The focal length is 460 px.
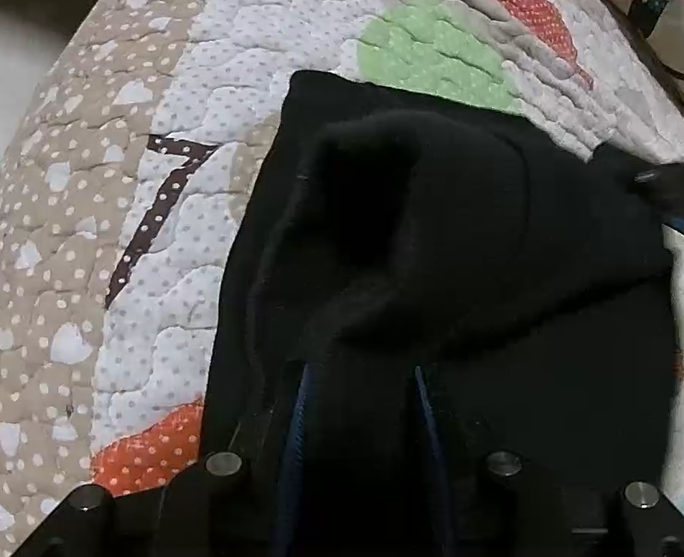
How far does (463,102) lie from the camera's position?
19.5cm

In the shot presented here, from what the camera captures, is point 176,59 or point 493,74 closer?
point 176,59

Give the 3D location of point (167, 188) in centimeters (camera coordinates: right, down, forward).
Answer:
(-5.8, -2.9, 14.2)

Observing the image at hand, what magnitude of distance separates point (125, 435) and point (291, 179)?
97 millimetres

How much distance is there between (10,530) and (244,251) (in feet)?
0.422

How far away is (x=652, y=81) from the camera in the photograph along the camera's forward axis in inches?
12.72

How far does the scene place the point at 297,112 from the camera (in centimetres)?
15.7

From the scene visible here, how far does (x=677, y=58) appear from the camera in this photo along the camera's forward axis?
0.981 feet

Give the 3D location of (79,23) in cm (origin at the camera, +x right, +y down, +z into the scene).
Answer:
(-34.0, -31.8, 45.0)

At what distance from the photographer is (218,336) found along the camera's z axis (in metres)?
0.135

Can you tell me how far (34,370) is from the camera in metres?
0.123

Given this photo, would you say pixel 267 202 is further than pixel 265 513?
Yes

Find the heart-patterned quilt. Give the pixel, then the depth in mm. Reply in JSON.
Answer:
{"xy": [244, 51], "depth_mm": 160}

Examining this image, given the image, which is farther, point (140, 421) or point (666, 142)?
point (666, 142)

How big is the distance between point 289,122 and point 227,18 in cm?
5.8

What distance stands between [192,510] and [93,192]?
11.5 cm

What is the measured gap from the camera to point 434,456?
84mm

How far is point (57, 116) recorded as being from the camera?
0.150 m

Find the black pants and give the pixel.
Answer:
(460, 230)
